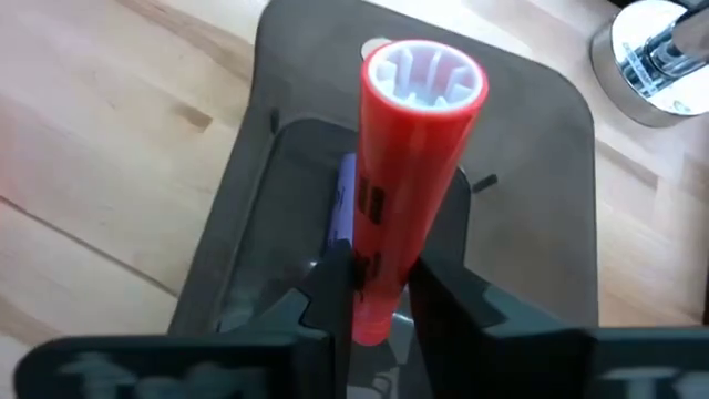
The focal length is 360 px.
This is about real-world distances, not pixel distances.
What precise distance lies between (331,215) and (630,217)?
0.674 ft

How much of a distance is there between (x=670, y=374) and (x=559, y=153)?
137 mm

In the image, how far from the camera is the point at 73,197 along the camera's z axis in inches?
6.78

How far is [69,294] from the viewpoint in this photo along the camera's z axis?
160 millimetres

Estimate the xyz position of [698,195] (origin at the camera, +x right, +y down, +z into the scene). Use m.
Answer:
(0.250, -0.002, 0.258)

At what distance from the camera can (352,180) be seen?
0.182 meters

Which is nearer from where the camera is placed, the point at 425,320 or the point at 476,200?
the point at 425,320

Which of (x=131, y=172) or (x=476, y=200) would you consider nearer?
(x=131, y=172)

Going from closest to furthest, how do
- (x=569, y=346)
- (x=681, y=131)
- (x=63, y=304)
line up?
(x=569, y=346) < (x=63, y=304) < (x=681, y=131)

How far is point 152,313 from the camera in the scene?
0.542 feet

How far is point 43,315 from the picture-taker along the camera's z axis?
0.512 feet

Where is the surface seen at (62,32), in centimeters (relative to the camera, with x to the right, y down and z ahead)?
(-15.7, -9.0, 19.5)

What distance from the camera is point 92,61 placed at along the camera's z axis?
0.194m

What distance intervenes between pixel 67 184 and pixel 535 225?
8.85 inches

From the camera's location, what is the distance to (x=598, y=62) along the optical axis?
268 mm

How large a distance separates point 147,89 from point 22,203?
80mm

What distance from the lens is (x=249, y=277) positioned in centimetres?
17.8

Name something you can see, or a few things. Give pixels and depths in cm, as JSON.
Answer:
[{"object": "red marker", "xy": [404, 177], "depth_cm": 6.1}]
